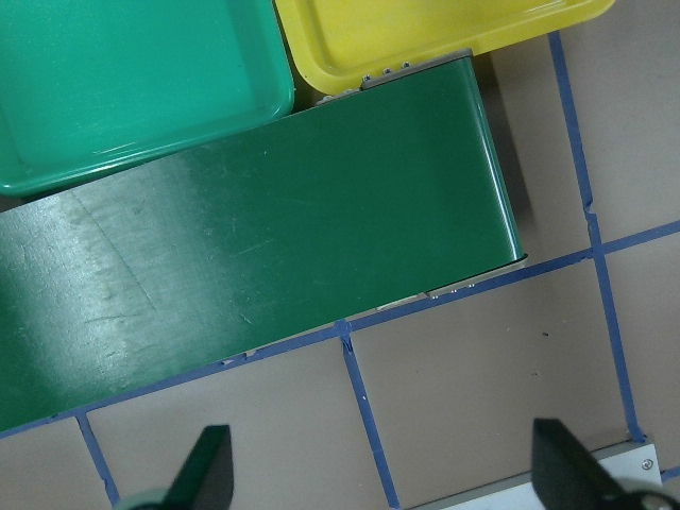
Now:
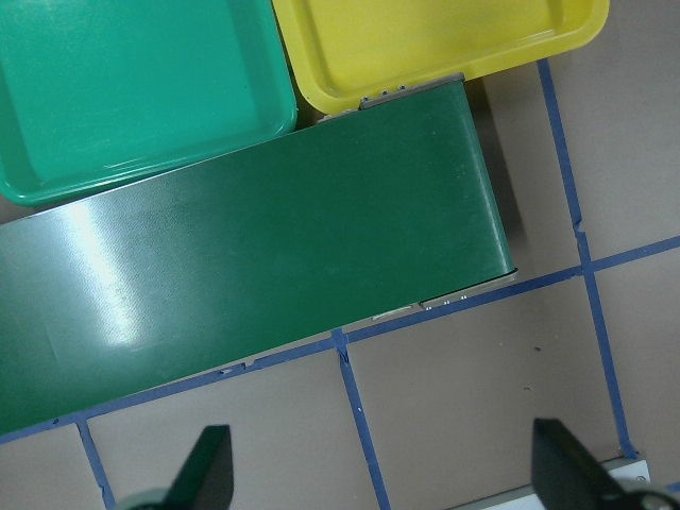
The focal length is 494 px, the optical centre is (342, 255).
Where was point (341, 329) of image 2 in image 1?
[345, 319]
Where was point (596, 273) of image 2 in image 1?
[607, 256]
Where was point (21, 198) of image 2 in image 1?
[7, 188]
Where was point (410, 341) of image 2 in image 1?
[415, 328]
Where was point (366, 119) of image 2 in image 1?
[368, 100]
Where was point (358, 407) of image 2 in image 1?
[362, 395]
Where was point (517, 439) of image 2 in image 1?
[524, 424]
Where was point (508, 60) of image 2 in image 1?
[518, 33]
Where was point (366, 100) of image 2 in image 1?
[368, 79]
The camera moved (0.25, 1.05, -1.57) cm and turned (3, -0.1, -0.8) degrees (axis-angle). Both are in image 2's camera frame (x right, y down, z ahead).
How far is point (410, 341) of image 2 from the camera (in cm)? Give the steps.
Same point in image 1: (415, 328)
Lens distortion: small
Corrected for the turn = (415, 328) rotated by (-3, 0.1, 0.8) degrees = (415, 356)
Parallax in y = 356 − 341 = 15 px
Pixels from centre = 356 − 255 = 101 px
Depth = (focal length × move down − pixels from centre × move ahead) / parallax = (494 × 1.05 − 101 × (-1.57)) / 15 = (518.7 − (-158.57)) / 15 = 677.27 / 15 = 45.2 cm
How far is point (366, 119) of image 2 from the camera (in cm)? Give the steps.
Same point in image 1: (368, 100)
Lens distortion: small
Corrected for the turn = (368, 100) rotated by (-3, 0.1, 0.8) degrees = (370, 128)
Parallax in y = 128 − 119 = 9 px, too small to triangulate
Depth by eye ≈ 36.1 cm
